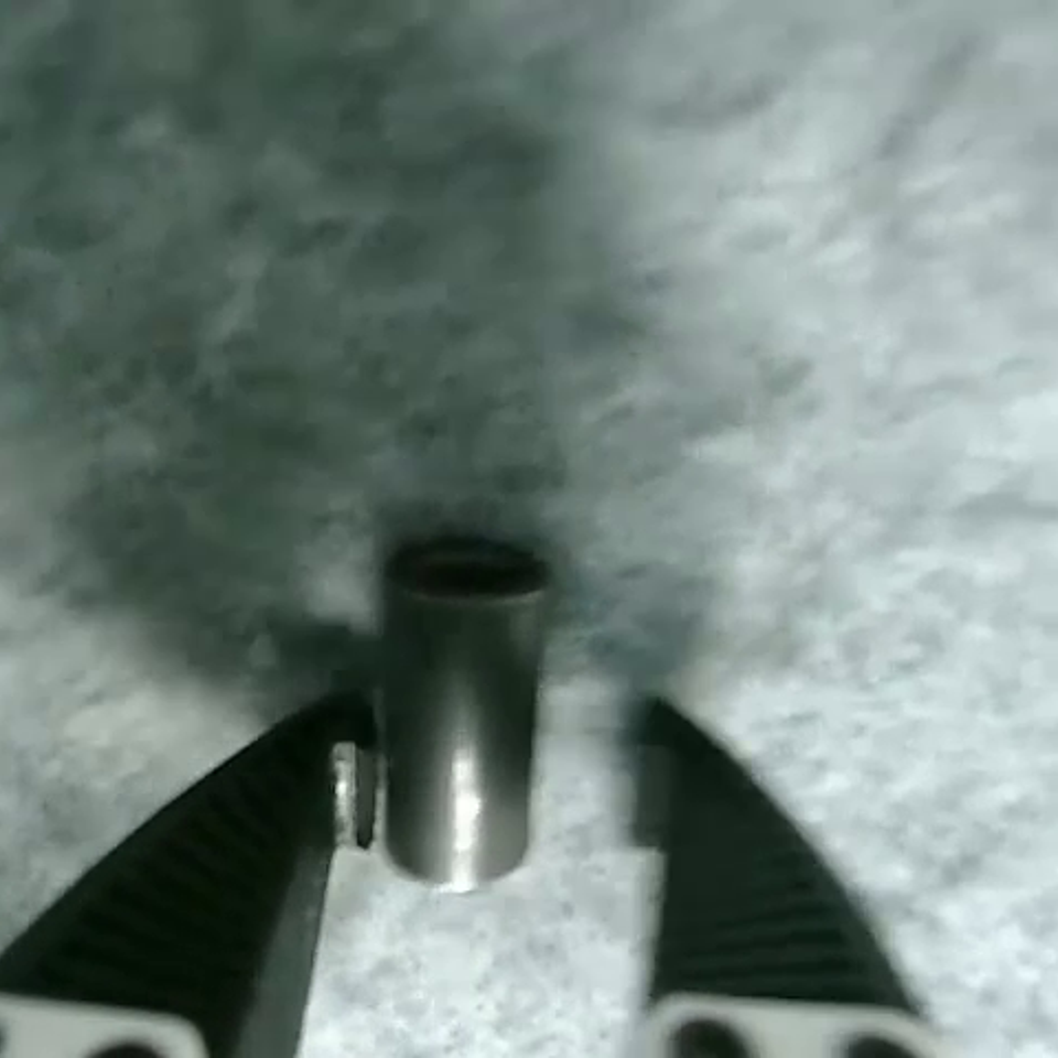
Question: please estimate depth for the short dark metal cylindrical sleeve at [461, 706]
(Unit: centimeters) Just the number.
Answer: 10.3

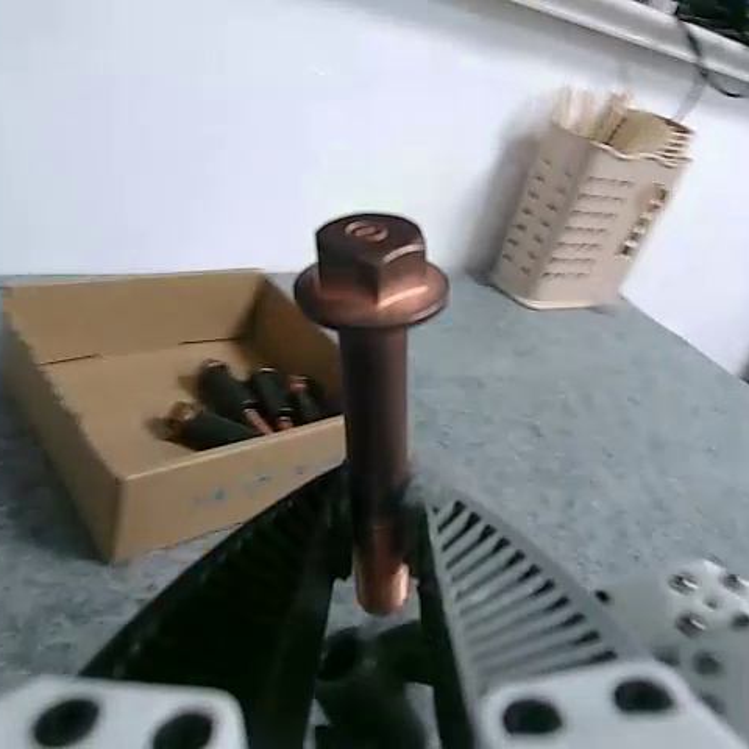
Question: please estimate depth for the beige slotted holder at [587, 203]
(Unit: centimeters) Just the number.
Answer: 62.2

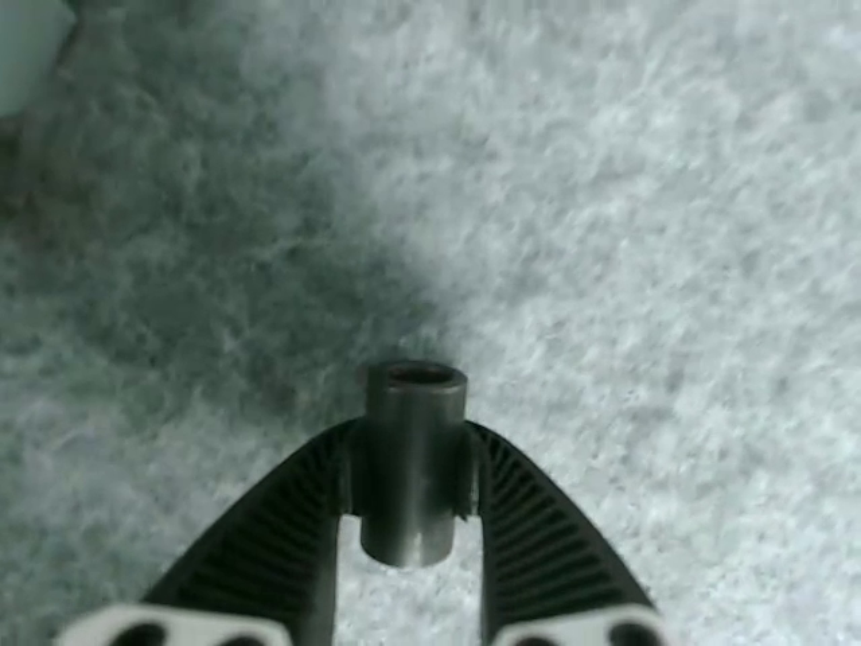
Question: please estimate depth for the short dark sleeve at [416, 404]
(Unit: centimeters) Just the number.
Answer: 10.4

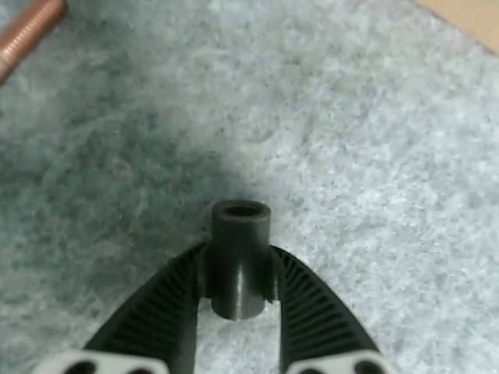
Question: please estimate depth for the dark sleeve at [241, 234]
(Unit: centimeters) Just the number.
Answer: 10.2

